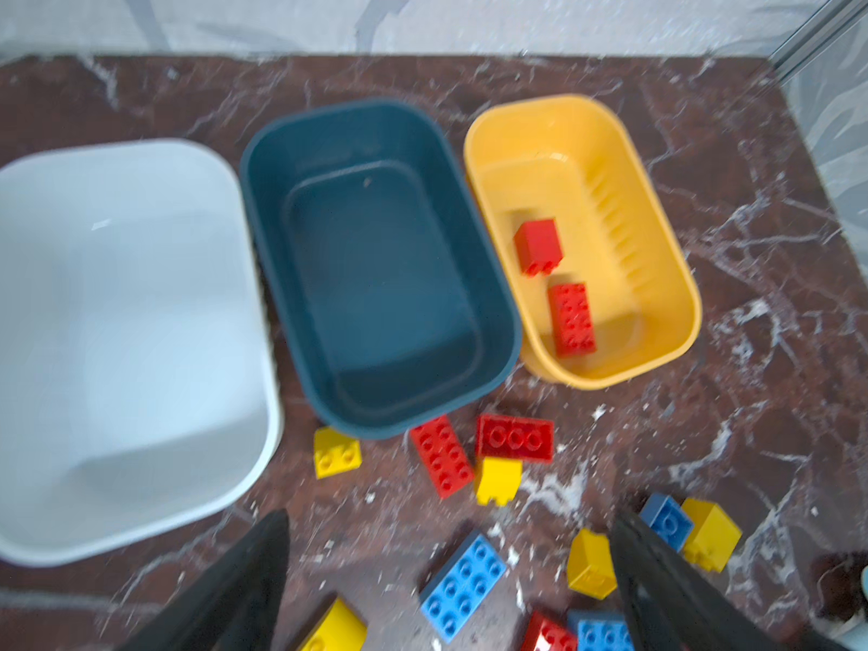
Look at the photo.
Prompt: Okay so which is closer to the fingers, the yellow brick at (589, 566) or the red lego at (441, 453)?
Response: The red lego

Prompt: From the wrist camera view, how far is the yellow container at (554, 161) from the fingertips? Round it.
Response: Roughly 39 centimetres

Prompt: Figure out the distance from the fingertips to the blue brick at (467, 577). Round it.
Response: Roughly 22 centimetres

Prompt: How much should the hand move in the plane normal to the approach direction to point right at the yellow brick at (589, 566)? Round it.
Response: Right: 11 centimetres, down: 20 centimetres

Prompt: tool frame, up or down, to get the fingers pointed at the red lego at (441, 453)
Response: Down

